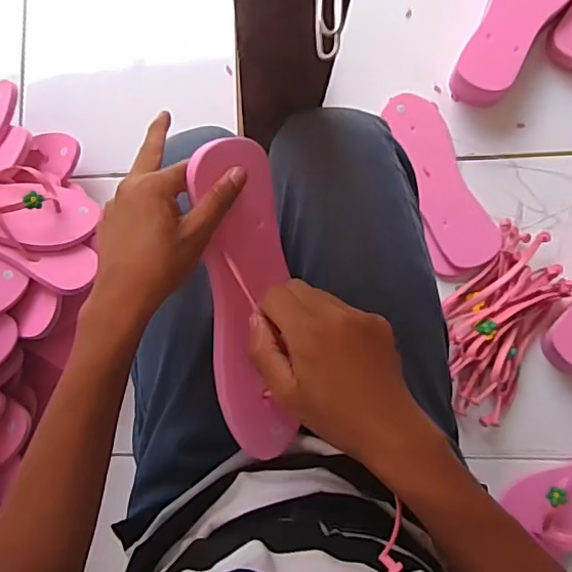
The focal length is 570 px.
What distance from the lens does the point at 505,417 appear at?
0.758 meters

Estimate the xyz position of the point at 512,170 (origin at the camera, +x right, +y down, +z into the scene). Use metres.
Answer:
(0.297, -0.155, 0.812)

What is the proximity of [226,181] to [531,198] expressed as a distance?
541 millimetres

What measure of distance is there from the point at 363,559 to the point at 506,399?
1.430 feet

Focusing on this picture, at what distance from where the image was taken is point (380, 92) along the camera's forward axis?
0.807 meters

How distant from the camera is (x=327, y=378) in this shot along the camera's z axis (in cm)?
36.2

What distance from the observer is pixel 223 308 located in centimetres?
42.7

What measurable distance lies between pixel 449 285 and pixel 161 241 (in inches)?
19.21

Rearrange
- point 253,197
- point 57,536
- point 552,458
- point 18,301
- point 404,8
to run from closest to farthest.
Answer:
point 57,536, point 253,197, point 18,301, point 552,458, point 404,8

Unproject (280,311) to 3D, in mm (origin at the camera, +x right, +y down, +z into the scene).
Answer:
(-6, 17, 374)

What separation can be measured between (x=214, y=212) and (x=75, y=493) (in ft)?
0.709

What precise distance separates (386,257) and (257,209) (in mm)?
112

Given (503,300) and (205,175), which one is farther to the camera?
(503,300)

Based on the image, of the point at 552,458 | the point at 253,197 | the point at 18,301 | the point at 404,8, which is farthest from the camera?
the point at 404,8

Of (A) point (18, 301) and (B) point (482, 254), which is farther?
(B) point (482, 254)

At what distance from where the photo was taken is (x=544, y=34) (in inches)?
31.76

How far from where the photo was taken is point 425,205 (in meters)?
0.769

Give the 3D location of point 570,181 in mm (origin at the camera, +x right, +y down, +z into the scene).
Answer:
(369, -137, 809)

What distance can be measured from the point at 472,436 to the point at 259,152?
19.57 inches

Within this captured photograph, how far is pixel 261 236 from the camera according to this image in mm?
443

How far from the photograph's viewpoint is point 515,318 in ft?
2.448

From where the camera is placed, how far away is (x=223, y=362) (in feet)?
1.412

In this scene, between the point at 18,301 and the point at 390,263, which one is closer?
the point at 390,263
